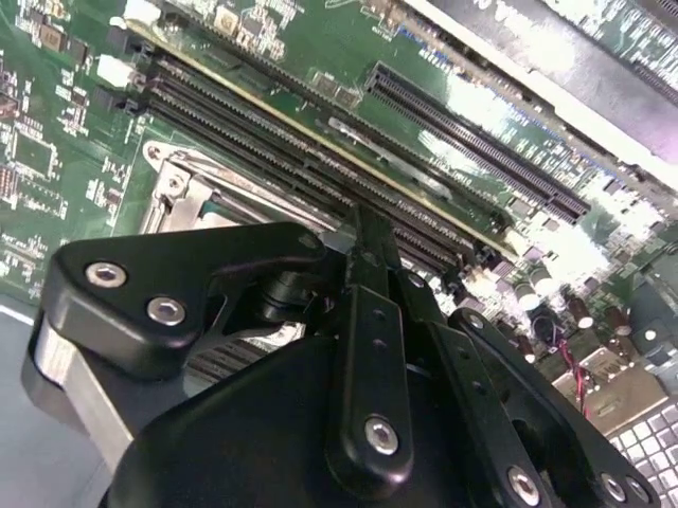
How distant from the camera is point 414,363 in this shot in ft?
0.337

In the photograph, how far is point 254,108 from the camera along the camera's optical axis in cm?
14.8

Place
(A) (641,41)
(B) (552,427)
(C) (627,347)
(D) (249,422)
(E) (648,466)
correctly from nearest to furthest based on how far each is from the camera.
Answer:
1. (D) (249,422)
2. (B) (552,427)
3. (A) (641,41)
4. (E) (648,466)
5. (C) (627,347)

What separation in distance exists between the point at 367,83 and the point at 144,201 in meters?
0.107

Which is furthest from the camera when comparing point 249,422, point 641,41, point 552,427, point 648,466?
point 648,466

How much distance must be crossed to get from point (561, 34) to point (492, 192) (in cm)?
9.2

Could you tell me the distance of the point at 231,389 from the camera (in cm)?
6.9

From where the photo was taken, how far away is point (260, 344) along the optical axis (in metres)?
0.213

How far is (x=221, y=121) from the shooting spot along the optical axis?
15.3 centimetres

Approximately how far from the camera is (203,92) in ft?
0.486

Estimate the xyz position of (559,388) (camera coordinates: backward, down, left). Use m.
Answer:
(-0.186, 0.062, -0.100)

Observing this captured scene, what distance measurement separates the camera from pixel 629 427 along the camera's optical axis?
16.3 cm

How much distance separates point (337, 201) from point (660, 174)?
4.19 inches

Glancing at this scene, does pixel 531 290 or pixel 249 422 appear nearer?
pixel 249 422

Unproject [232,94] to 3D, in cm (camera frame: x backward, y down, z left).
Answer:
(-14.8, -5.5, 3.7)

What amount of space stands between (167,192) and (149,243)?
3.63 inches

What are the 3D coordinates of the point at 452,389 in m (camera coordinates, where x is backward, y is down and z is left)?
(-0.084, 0.028, -0.023)

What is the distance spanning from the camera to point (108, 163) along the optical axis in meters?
0.170

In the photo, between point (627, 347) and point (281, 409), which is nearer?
point (281, 409)

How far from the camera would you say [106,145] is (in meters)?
0.166

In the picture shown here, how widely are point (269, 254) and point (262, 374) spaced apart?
0.035 metres

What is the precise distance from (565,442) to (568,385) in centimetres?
11.1
